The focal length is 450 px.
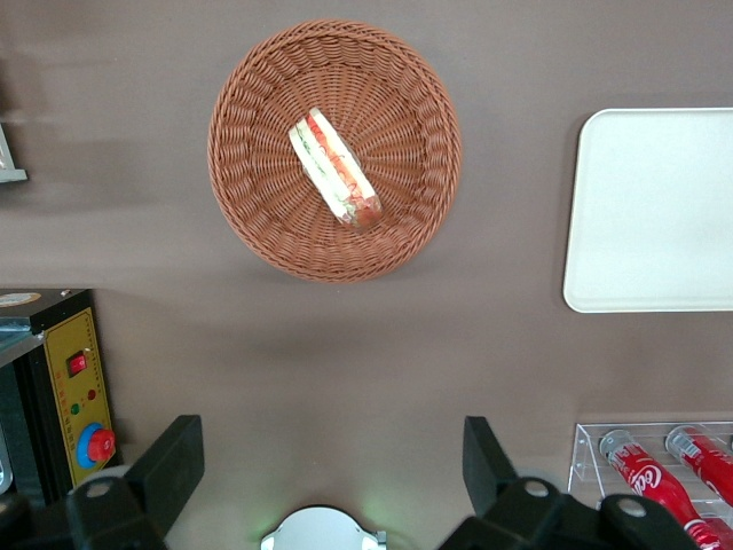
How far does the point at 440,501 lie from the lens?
2.309 feet

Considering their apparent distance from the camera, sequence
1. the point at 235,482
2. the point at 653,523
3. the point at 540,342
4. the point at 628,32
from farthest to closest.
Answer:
the point at 235,482
the point at 540,342
the point at 628,32
the point at 653,523

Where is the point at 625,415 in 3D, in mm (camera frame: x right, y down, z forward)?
(386, 202, 665)

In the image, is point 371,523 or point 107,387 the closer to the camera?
point 107,387

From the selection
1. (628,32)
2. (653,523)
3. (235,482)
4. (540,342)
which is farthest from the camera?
(235,482)

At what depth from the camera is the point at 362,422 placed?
2.182 feet

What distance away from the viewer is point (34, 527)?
0.099 metres

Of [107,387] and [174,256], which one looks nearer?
[174,256]

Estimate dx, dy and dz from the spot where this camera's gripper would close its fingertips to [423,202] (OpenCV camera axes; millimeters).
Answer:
(78, -150, 387)

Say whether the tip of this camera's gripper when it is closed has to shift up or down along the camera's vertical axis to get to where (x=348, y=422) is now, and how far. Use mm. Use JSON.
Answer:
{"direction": "down", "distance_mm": 159}

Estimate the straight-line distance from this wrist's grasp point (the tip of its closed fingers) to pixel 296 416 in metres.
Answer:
0.530

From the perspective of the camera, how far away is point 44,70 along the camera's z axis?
1.757ft

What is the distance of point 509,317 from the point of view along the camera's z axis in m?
0.622

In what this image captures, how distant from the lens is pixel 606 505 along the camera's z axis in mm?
98

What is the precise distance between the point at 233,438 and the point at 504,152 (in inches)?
22.14

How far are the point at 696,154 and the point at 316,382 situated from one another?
23.20 inches

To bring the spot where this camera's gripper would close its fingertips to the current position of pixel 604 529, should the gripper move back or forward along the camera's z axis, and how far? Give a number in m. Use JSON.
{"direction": "back", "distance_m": 0.069}

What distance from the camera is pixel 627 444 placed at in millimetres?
645

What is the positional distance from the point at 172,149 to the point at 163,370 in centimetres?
31.1

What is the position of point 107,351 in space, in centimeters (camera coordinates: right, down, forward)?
(-37.6, 10.1, 63.3)

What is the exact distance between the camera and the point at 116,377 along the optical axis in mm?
644

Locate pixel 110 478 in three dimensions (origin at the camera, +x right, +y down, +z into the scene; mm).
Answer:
(-65, 49, 111)

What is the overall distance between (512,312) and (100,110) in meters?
0.596

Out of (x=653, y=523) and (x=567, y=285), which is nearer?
(x=653, y=523)

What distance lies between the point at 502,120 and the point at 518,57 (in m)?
0.074

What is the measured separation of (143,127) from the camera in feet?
1.814

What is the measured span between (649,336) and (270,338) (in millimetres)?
540
